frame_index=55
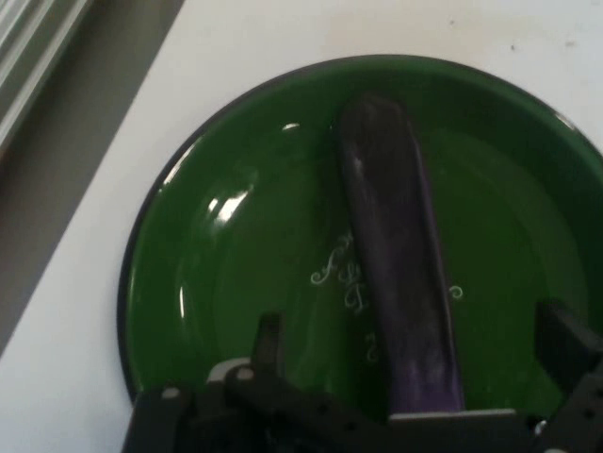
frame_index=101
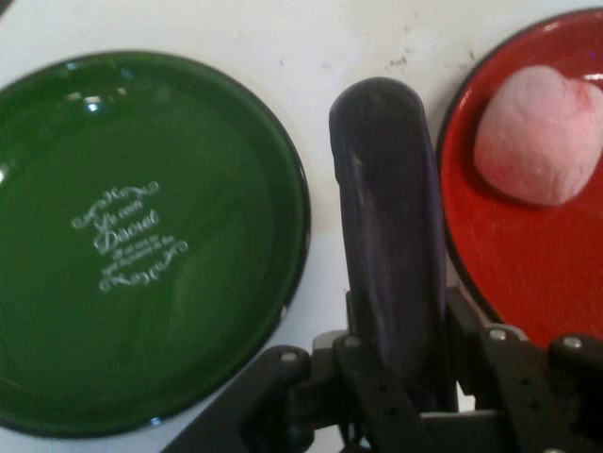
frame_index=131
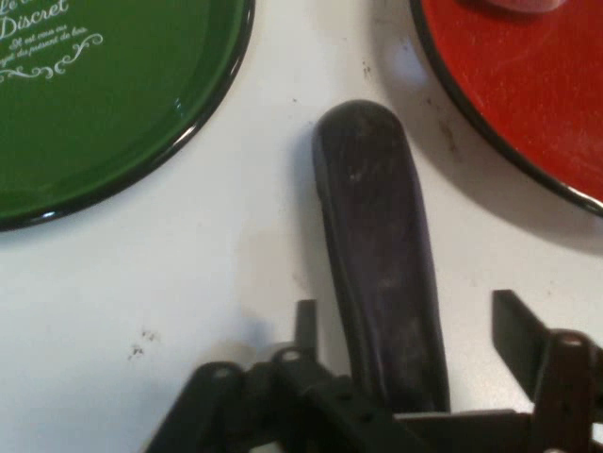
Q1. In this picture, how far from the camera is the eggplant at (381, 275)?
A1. approximately 20.7 centimetres

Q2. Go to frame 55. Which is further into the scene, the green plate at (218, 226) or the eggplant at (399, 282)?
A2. the green plate

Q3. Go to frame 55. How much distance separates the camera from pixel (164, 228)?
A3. approximately 25.9 centimetres

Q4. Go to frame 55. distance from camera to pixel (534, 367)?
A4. approximately 24.4 centimetres

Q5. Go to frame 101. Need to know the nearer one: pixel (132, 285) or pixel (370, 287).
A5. pixel (370, 287)

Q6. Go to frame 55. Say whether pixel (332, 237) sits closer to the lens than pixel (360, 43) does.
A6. yep

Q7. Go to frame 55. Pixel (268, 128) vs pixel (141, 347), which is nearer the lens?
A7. pixel (141, 347)

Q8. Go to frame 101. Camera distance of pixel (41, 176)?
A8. approximately 34.6 centimetres

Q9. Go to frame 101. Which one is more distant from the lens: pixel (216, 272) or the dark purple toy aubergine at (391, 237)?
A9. pixel (216, 272)

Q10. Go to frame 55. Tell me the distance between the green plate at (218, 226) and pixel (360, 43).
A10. approximately 13.3 centimetres

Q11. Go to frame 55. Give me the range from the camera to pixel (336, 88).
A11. approximately 28.1 centimetres

